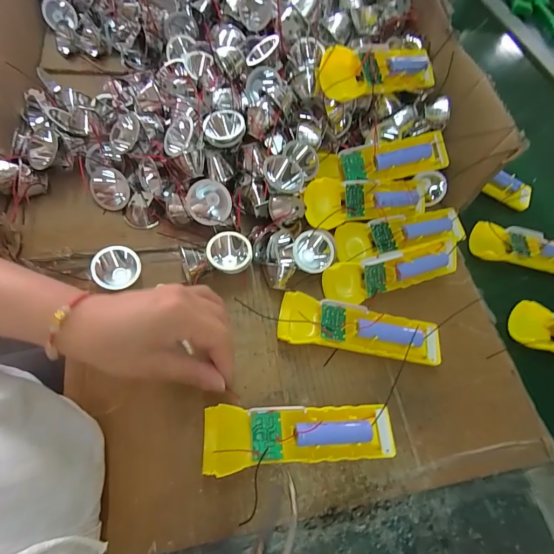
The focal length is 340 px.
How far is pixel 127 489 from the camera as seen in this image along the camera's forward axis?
0.264 m

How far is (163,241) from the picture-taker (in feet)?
1.170

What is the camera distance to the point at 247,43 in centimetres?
39.1

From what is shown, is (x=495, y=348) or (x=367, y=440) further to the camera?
(x=495, y=348)

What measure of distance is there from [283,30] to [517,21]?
583 millimetres

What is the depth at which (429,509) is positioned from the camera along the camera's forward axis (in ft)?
0.924

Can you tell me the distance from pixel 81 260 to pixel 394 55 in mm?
388

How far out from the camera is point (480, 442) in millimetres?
300

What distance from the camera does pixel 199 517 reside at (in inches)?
10.45

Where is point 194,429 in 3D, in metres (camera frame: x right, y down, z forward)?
(-0.071, 0.132, 0.290)

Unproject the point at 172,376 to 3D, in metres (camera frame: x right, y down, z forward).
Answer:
(-0.073, 0.070, 0.236)

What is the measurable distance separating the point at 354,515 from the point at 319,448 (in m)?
0.062

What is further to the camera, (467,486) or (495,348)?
(495,348)

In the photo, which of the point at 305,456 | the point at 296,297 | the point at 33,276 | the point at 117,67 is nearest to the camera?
the point at 33,276

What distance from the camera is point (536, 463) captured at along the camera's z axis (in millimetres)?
294

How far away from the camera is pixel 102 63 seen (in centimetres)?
46.1

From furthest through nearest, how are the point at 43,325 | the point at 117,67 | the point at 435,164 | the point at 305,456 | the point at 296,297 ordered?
the point at 117,67
the point at 435,164
the point at 296,297
the point at 305,456
the point at 43,325

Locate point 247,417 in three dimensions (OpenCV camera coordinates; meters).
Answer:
(-0.025, 0.118, 0.280)

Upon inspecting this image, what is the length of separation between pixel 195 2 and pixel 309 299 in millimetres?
411

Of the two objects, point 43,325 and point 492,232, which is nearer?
point 43,325

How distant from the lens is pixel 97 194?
0.341 metres

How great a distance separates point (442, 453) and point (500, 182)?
0.344 m

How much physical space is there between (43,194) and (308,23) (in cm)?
34.5
